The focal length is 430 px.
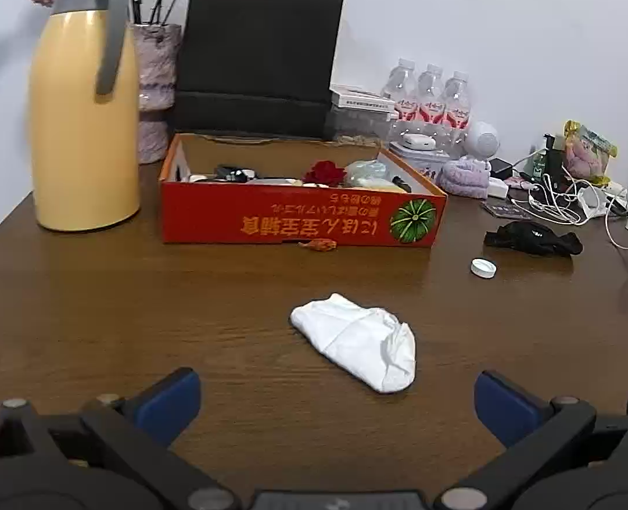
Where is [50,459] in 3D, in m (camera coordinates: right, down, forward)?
(-0.049, 0.037, 0.062)

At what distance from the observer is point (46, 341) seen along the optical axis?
289mm

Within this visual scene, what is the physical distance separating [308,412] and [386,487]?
2.87 inches

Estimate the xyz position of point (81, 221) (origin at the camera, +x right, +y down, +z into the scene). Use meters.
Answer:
(-0.264, -0.040, 0.442)

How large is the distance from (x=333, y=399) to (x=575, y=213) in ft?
2.470

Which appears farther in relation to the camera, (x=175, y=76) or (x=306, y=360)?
(x=175, y=76)

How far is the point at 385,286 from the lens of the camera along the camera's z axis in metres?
0.431

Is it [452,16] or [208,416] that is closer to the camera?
[208,416]

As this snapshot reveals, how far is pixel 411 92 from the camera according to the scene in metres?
0.791

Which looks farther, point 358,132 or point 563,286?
point 358,132

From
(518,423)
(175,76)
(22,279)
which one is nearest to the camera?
(518,423)

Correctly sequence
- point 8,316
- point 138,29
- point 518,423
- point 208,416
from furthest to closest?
point 138,29 > point 8,316 > point 208,416 > point 518,423

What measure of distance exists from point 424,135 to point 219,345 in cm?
61.3

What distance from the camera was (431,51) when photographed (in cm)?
78.1

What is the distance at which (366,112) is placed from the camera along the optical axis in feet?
2.263

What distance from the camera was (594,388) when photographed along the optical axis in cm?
31.6

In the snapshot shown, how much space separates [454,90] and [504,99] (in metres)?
0.141

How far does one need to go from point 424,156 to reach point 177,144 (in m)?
0.427

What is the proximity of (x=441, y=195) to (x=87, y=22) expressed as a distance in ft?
1.476

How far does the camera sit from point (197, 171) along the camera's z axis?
25.06 inches

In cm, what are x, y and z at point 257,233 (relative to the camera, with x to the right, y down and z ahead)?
(-6.1, -2.3, 46.7)

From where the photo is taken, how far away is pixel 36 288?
0.344 meters

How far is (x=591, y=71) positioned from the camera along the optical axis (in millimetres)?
834
